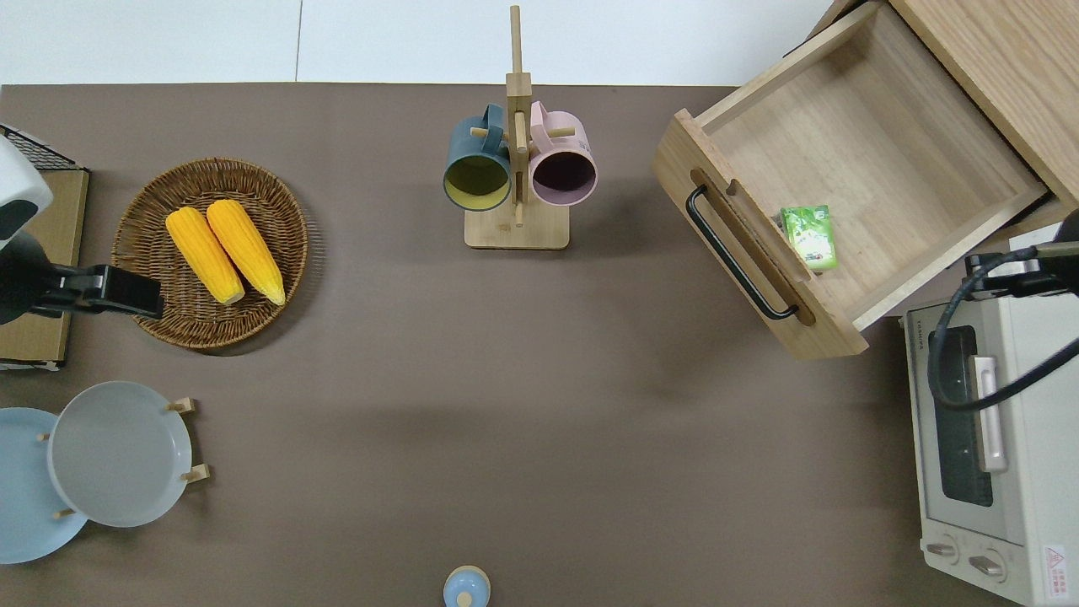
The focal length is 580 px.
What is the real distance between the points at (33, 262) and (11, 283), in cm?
2.3
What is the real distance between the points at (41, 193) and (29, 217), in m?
0.02
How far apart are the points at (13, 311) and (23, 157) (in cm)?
11.2
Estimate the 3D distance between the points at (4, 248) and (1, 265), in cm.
1.2
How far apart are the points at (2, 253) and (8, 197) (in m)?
0.06
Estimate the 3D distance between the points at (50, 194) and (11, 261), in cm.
6.5
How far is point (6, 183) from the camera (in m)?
0.35
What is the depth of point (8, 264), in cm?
38.4
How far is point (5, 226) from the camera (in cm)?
35.5
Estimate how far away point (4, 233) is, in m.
0.36
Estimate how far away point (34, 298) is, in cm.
40.9
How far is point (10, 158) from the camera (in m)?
0.35
